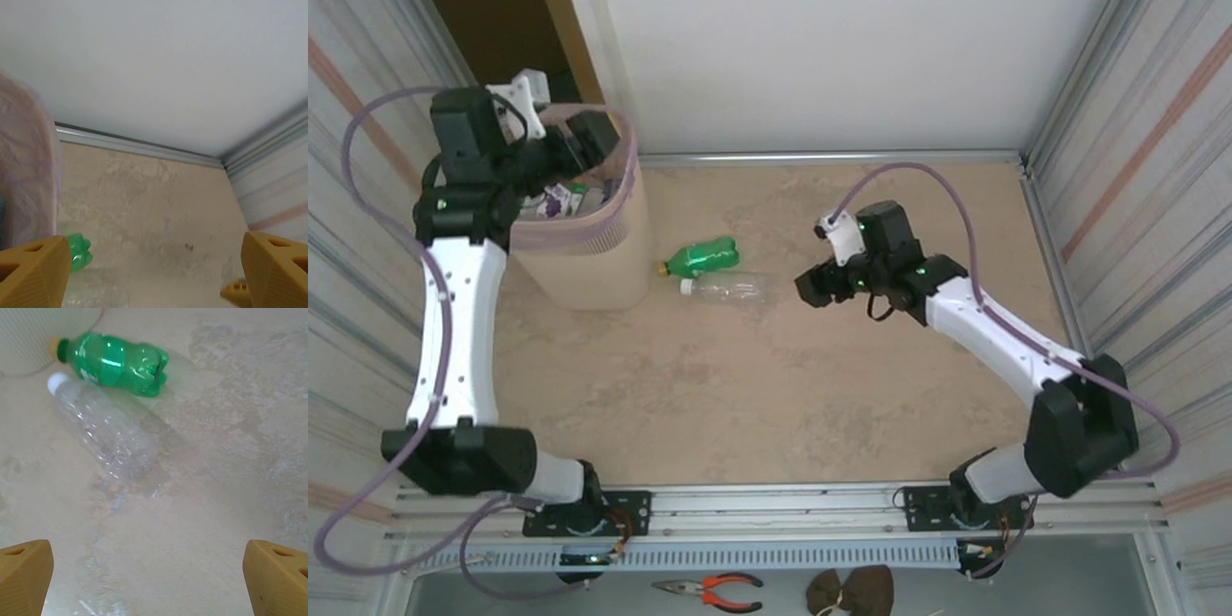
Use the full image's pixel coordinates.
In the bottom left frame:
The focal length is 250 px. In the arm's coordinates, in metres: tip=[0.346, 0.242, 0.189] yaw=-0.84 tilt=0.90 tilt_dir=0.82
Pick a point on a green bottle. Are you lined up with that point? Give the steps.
Green bottle: at (117, 369)
Spot straight below the gripper: (170, 566)
Error right in the picture ≈ -0.053 m
Error up in the picture ≈ 0.215 m
Picture right, in the arm's axes = (cos(yaw), sin(yaw)) = (cos(-0.84), sin(-0.84)) = (0.667, -0.745)
Picture up, in the arm's axes = (-sin(yaw), cos(yaw)) = (0.745, 0.667)
Move = error right × picture right + error up × picture up = -0.053 × (0.667, -0.745) + 0.215 × (0.745, 0.667) = (0.125, 0.183) m
New position = tip + move = (0.346, 0.242) + (0.125, 0.183) = (0.471, 0.425) m
Length of the move = √(0.125² + 0.183²) = 0.222 m
Lined up (within 0.02 m)? 0.222 ≥ 0.02, so no
